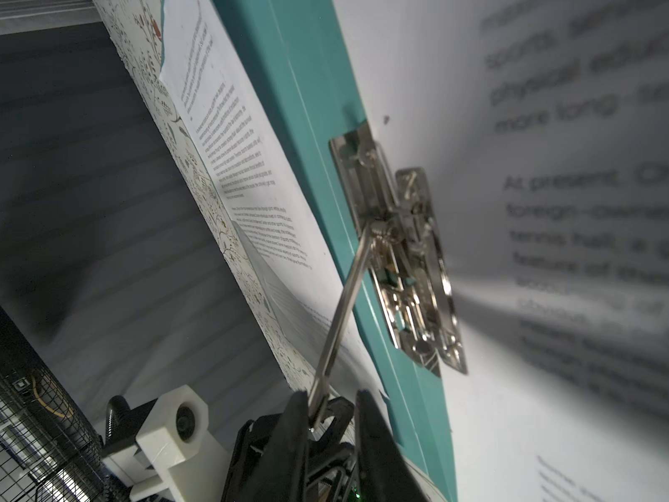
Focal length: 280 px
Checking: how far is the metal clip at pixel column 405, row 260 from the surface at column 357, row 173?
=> approximately 3.1 cm
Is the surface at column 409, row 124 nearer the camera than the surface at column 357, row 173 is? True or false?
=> true
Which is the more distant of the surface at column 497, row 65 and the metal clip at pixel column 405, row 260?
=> the metal clip at pixel column 405, row 260
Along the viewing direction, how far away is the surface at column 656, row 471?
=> approximately 6.3 cm
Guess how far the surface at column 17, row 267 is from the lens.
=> approximately 42.0 cm
